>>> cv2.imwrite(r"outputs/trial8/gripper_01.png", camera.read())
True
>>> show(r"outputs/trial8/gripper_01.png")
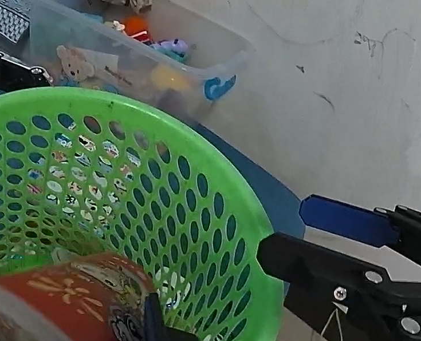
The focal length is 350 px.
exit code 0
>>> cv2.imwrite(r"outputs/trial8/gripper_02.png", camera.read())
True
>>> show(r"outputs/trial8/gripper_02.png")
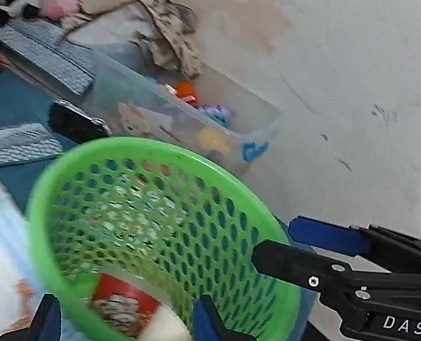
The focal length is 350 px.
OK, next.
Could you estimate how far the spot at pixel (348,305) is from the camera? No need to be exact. approximately 14 cm
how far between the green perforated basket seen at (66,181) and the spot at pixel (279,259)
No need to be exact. approximately 22 cm
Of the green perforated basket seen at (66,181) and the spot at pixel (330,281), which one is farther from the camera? the green perforated basket seen at (66,181)
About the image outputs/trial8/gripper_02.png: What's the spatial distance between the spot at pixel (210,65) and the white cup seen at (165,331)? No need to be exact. approximately 78 cm
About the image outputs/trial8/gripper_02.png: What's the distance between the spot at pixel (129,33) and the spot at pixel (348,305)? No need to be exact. approximately 95 cm
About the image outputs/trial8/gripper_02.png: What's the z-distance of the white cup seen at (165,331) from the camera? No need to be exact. approximately 38 cm
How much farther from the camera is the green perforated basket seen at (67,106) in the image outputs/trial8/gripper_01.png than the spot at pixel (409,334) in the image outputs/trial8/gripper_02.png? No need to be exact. 16 cm
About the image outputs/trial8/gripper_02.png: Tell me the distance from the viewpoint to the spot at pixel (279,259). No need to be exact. approximately 18 cm
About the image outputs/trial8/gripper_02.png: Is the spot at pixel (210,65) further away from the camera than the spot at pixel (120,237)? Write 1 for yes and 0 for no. 1
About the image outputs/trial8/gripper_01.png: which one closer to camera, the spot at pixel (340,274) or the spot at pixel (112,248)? the spot at pixel (340,274)
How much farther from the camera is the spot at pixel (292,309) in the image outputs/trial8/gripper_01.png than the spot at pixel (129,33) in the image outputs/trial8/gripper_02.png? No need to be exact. 16 cm
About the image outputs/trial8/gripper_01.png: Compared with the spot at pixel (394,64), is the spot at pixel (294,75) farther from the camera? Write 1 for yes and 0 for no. 1
